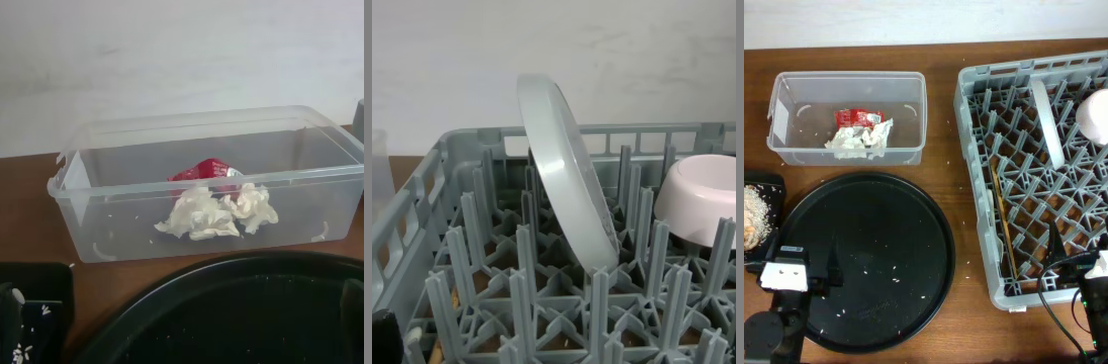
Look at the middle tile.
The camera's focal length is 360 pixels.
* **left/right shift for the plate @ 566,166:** 0.002 metres left
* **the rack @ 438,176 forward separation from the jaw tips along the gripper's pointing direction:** 0.297 metres
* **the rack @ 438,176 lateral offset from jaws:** 0.145 metres left
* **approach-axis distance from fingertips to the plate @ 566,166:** 0.146 metres
